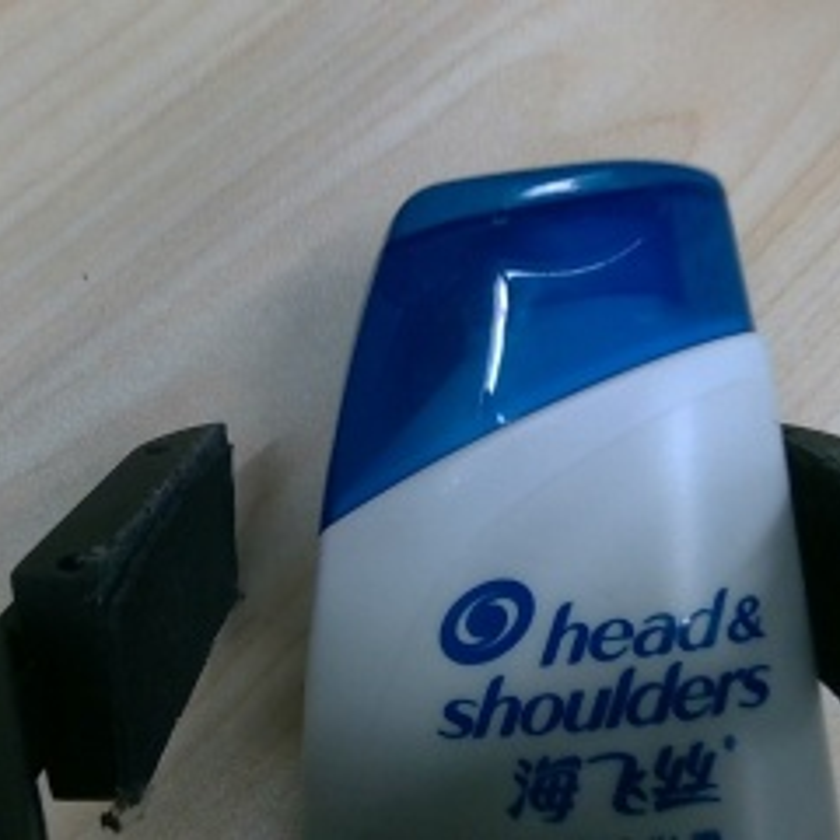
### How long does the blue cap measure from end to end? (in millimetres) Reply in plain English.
Looks like 46 mm.

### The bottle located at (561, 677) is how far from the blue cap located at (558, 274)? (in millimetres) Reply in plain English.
approx 41 mm

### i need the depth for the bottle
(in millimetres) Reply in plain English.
Roughly 74 mm from the viewpoint.

